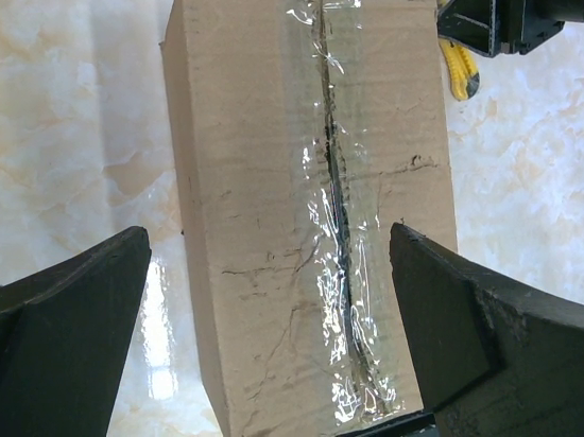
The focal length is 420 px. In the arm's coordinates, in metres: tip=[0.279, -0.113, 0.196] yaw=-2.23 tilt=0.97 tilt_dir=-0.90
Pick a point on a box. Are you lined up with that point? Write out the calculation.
Box: pixel (305, 91)
Where the gripper would land, going straight down: (221, 227)
Error right in the image ≈ 0.050 m
Error up in the image ≈ 0.078 m
Image right, in the arm's axes = (cos(yaw), sin(yaw)) = (cos(-2.23), sin(-2.23)) = (-0.612, -0.790)
Image up, in the arm's axes = (-sin(yaw), cos(yaw)) = (0.790, -0.612)
Move = error right × image right + error up × image up = 0.050 × (-0.612, -0.790) + 0.078 × (0.790, -0.612) = (0.031, -0.087) m
Goal = tip + move = (0.279, -0.113) + (0.031, -0.087) = (0.310, -0.200) m
Length of the move = √(0.031² + (-0.087)²) = 0.092 m
Lined up (within 0.02 m)? 0.092 ≥ 0.02, so no
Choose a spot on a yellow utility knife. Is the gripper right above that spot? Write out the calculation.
Yellow utility knife: pixel (465, 81)
Where the gripper would land, going straight down: (221, 227)
Error right in the image ≈ 0.255 m
Error up in the image ≈ 0.129 m
Image right, in the arm's axes = (cos(yaw), sin(yaw)) = (cos(-2.23), sin(-2.23)) = (-0.612, -0.790)
Image up, in the arm's axes = (-sin(yaw), cos(yaw)) = (0.790, -0.612)
Move = error right × image right + error up × image up = 0.255 × (-0.612, -0.790) + 0.129 × (0.790, -0.612) = (-0.054, -0.280) m
Goal = tip + move = (0.279, -0.113) + (-0.054, -0.280) = (0.225, -0.393) m
Length of the move = √((-0.054)² + (-0.280)²) = 0.285 m
Lined up (within 0.02 m)? 0.285 ≥ 0.02, so no
